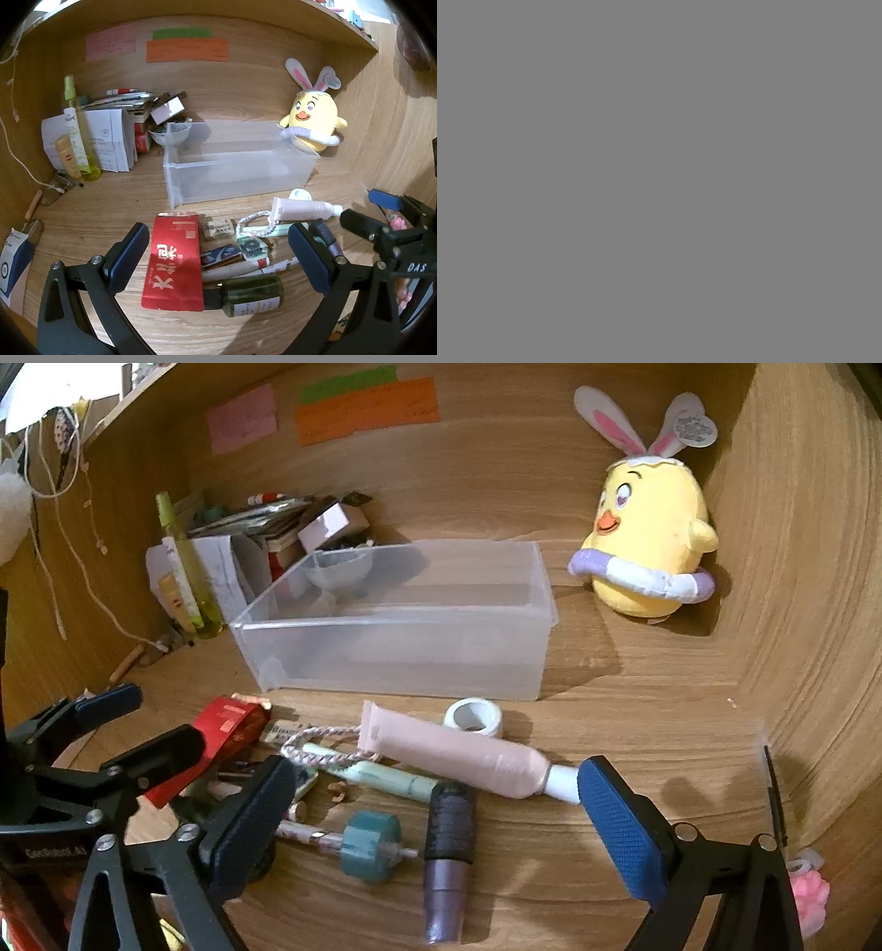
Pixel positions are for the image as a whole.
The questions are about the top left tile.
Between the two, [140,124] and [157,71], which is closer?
[140,124]

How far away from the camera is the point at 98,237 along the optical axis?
18.6 centimetres

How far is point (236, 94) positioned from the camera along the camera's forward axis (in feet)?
1.391

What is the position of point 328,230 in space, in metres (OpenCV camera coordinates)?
(0.153, 0.075, 0.189)

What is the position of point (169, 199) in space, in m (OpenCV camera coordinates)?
(-0.072, 0.033, 0.237)

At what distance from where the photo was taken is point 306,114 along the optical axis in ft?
1.216

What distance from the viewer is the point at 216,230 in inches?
8.22

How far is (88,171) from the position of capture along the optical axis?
26.5 centimetres

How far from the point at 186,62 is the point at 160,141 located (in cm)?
21.2

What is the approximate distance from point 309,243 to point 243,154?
328mm

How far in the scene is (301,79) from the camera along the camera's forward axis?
1.256ft

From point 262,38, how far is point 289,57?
103 mm

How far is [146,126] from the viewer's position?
344 millimetres

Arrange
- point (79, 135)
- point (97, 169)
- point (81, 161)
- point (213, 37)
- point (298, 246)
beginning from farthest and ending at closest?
point (213, 37), point (97, 169), point (81, 161), point (79, 135), point (298, 246)

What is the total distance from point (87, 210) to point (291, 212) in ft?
1.079

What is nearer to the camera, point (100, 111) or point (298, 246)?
point (298, 246)

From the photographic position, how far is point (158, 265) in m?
0.142
